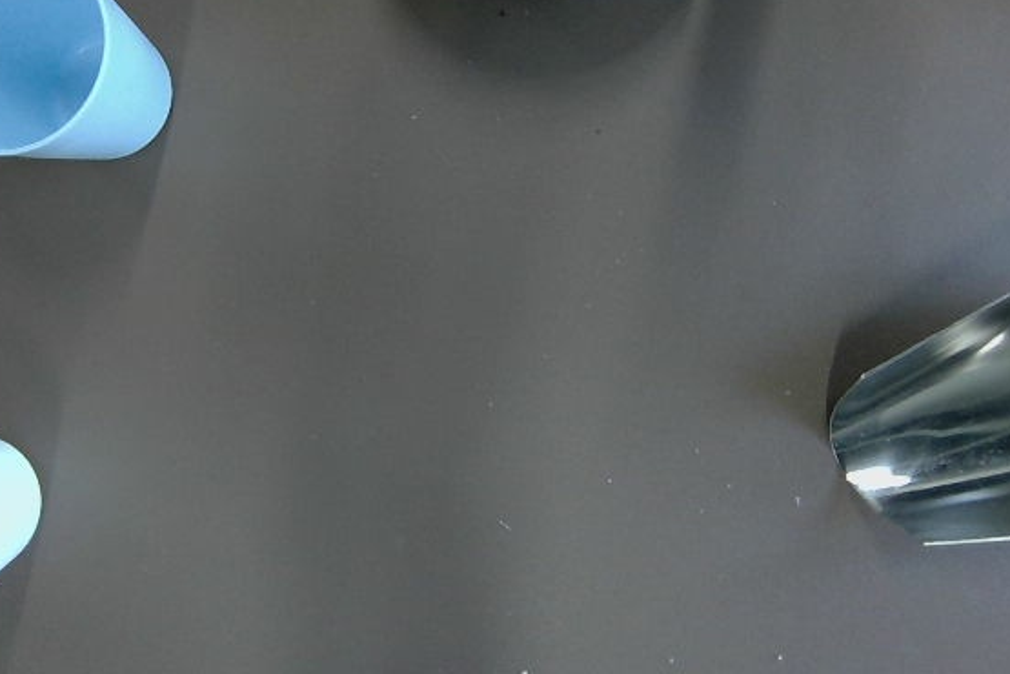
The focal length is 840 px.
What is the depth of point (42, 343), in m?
0.377
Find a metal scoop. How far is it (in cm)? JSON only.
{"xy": [939, 436], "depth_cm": 33.4}
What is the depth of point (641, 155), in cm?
36.3
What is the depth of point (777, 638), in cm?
34.8
